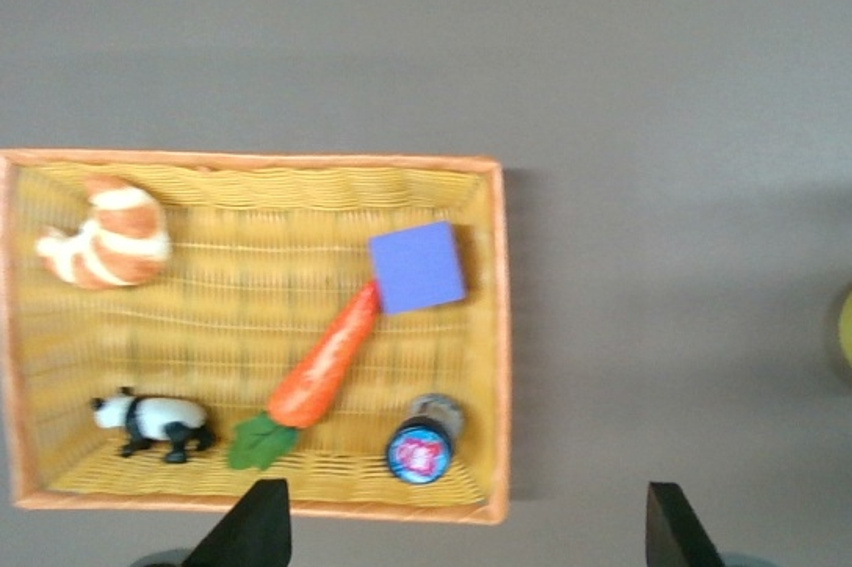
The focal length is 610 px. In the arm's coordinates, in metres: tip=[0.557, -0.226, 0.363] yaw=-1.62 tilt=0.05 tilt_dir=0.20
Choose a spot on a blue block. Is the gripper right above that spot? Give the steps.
Blue block: at (418, 274)
Where the gripper would land: (498, 357)
Offset right in the image ≈ -0.058 m
Offset up in the image ≈ 0.062 m
Image right, in the arm's axes = (cos(yaw), sin(yaw)) = (cos(-1.62), sin(-1.62)) = (-0.049, -0.999)
Image up, in the arm's axes = (-sin(yaw), cos(yaw)) = (0.999, -0.049)
Move = offset right × image right + offset up × image up = -0.058 × (-0.049, -0.999) + 0.062 × (0.999, -0.049) = (0.065, 0.055) m
New position = tip + move = (0.557, -0.226) + (0.065, 0.055) = (0.622, -0.171) m
Length of the move = √(0.065² + 0.055²) = 0.085 m
Lined up (within 0.02 m)? 0.085 ≥ 0.02, so no
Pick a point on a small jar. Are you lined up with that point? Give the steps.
Small jar: at (423, 445)
Where the gripper would land: (498, 357)
Offset right in the image ≈ -0.055 m
Offset up in the image ≈ -0.061 m
Image right, in the arm's axes = (cos(yaw), sin(yaw)) = (cos(-1.62), sin(-1.62)) = (-0.049, -0.999)
Image up, in the arm's axes = (-sin(yaw), cos(yaw)) = (0.999, -0.049)
Move = offset right × image right + offset up × image up = -0.055 × (-0.049, -0.999) + (-0.061) × (0.999, -0.049) = (-0.058, 0.058) m
New position = tip + move = (0.557, -0.226) + (-0.058, 0.058) = (0.499, -0.168) m
Length of the move = √((-0.058)² + 0.058²) = 0.082 m
Lined up (within 0.02 m)? 0.082 ≥ 0.02, so no
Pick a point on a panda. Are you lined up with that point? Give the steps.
Panda: at (151, 418)
Where the gripper would land: (498, 357)
Offset right in the image ≈ -0.290 m
Offset up in the image ≈ -0.052 m
Image right, in the arm's axes = (cos(yaw), sin(yaw)) = (cos(-1.62), sin(-1.62)) = (-0.049, -0.999)
Image up, in the arm's axes = (-sin(yaw), cos(yaw)) = (0.999, -0.049)
Move = offset right × image right + offset up × image up = -0.290 × (-0.049, -0.999) + (-0.052) × (0.999, -0.049) = (-0.038, 0.292) m
New position = tip + move = (0.557, -0.226) + (-0.038, 0.292) = (0.519, 0.066) m
Length of the move = √((-0.038)² + 0.292²) = 0.294 m
Lined up (within 0.02 m)? 0.294 ≥ 0.02, so no
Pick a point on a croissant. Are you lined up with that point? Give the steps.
Croissant: at (119, 249)
Where the gripper would land: (498, 357)
Offset right in the image ≈ -0.297 m
Offset up in the image ≈ 0.088 m
Image right, in the arm's axes = (cos(yaw), sin(yaw)) = (cos(-1.62), sin(-1.62)) = (-0.049, -0.999)
Image up, in the arm's axes = (-sin(yaw), cos(yaw)) = (0.999, -0.049)
Move = offset right × image right + offset up × image up = -0.297 × (-0.049, -0.999) + 0.088 × (0.999, -0.049) = (0.102, 0.292) m
New position = tip + move = (0.557, -0.226) + (0.102, 0.292) = (0.659, 0.066) m
Length of the move = √(0.102² + 0.292²) = 0.309 m
Lined up (within 0.02 m)? 0.309 ≥ 0.02, so no
